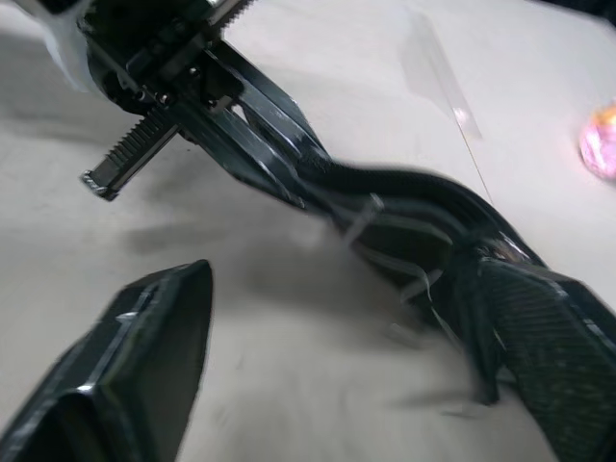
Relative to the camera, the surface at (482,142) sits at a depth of 30.0 cm.
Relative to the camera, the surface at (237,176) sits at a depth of 13.0 cm.
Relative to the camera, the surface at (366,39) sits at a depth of 34.1 cm.
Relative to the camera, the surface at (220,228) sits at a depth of 18.9 cm.
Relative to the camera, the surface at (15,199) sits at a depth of 17.1 cm.
